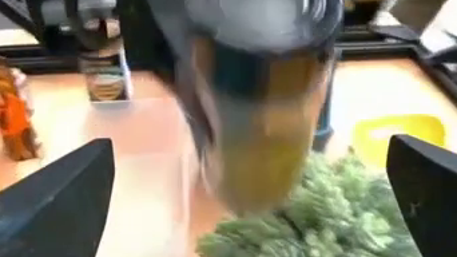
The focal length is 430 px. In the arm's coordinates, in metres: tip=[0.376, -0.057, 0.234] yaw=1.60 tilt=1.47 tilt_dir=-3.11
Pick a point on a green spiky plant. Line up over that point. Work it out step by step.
Green spiky plant: at (313, 228)
Going straight down, the gripper lands: below the image
Offset right in the image: about 0.043 m
Offset up in the image: about 0.077 m
Image right, in the arm's axes = (cos(yaw), sin(yaw)) = (cos(1.60), sin(1.60)) = (-0.029, 1.000)
Image up, in the arm's axes = (-sin(yaw), cos(yaw)) = (-1.000, -0.029)
Move = offset right * image right + offset up * image up = 0.043 * (-0.029, 1.000) + 0.077 * (-1.000, -0.029) = (-0.078, 0.041) m
New position = tip + move = (0.376, -0.057) + (-0.078, 0.041) = (0.298, -0.016) m
Distance to move = sqrt((-0.078)^2 + 0.041^2) = 0.088 m
Lined up before moving (within 0.02 m)? 0.088 >= 0.02, so no
